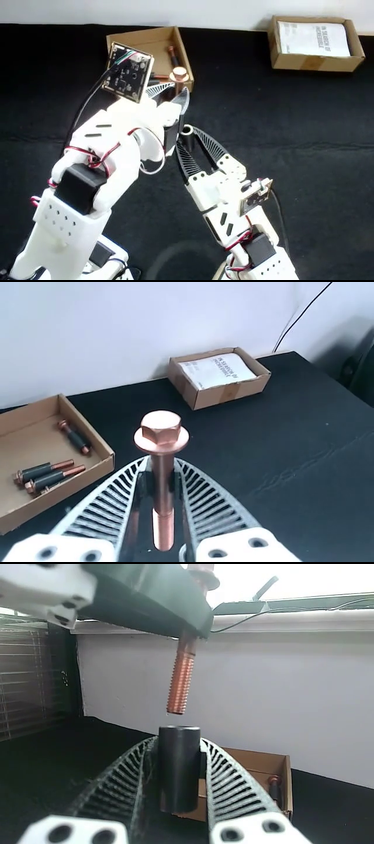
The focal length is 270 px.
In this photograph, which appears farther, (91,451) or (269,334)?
(269,334)

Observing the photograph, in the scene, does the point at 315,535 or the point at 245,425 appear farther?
the point at 245,425

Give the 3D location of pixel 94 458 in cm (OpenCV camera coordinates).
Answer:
(-12.8, 5.9, 39.0)

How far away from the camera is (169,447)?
0.104m

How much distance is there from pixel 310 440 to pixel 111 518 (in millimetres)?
525

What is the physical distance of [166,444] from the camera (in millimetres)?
105

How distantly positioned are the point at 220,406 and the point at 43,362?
0.328 metres

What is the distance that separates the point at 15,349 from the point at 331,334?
2.846ft

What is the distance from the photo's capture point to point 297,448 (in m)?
0.505

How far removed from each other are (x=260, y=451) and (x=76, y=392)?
354 mm

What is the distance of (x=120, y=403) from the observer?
1.597ft

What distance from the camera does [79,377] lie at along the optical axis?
0.478 metres

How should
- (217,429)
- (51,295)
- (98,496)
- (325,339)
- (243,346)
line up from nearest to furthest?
(98,496) < (51,295) < (217,429) < (243,346) < (325,339)

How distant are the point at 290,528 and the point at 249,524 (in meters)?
0.356

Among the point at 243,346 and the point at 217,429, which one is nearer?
the point at 217,429

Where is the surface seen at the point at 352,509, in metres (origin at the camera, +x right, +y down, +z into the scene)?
(0.277, 0.149, 0.431)

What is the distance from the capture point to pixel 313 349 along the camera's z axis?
84.9 cm

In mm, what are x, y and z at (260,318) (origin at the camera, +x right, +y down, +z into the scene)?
(181, -230, 615)

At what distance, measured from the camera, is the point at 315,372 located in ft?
2.410

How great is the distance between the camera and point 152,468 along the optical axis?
0.371 ft

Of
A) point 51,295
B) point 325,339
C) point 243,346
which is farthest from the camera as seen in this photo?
point 325,339

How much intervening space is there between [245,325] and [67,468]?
1.559 ft

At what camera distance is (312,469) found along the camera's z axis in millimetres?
476
